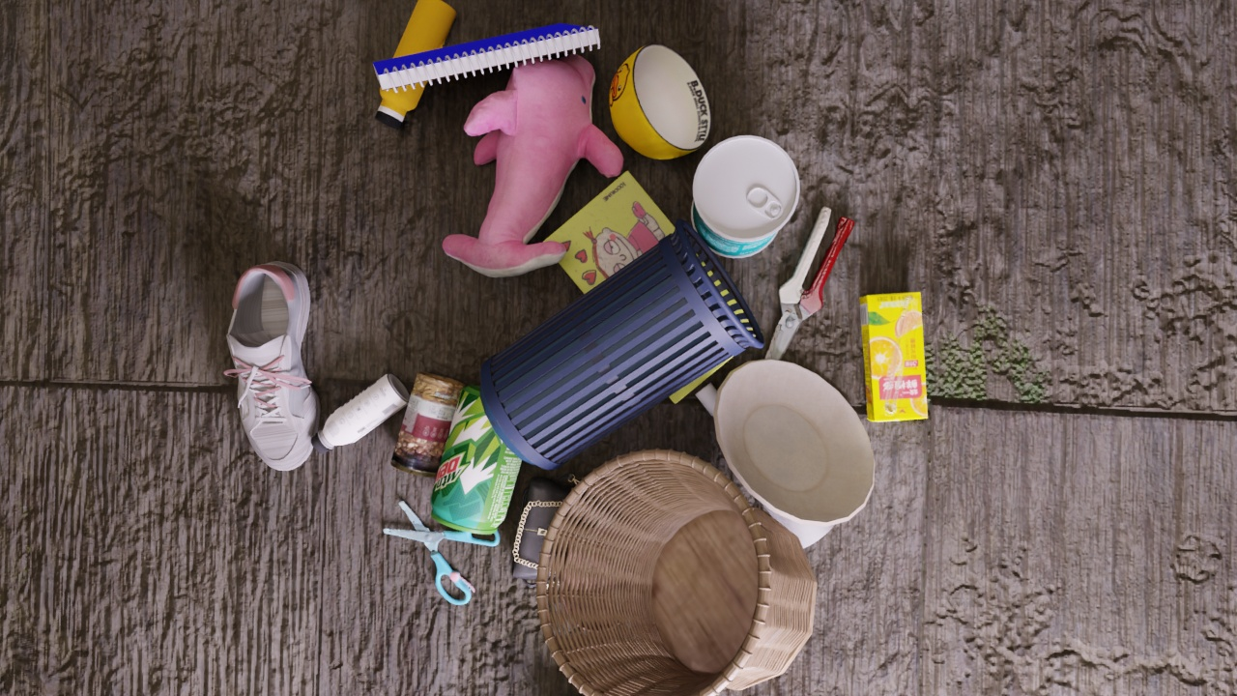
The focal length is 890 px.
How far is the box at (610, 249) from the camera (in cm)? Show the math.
Edge pixels: (584, 206), (719, 369)
True span ≈ 22.5 cm
Apparent span = √((719 - 584)² + (369 - 206)²) = 212 px
Distance = focal length · true span / apparent span = 890 · 22.5 / 212 = 94.5 cm
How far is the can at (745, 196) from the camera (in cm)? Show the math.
Edge pixels: (745, 135), (745, 257)
True span ≈ 12.5 cm
Apparent span = 257 - 135 = 122 px
Distance = focal length · true span / apparent span = 890 · 12.5 / 122 = 91.2 cm
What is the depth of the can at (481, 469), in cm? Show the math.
Edge pixels: (478, 389), (439, 523)
True span ≈ 15.0 cm
Apparent span = √((478 - 439)² + (523 - 389)²) = 140 px
Distance = focal length · true span / apparent span = 890 · 15.0 / 140 = 95.4 cm
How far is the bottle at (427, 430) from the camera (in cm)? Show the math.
Edge pixels: (440, 375), (410, 472)
True span ≈ 11.1 cm
Apparent span = √((440 - 410)² + (472 - 375)²) = 102 px
Distance = focal length · true span / apparent span = 890 · 11.1 / 102 = 96.9 cm
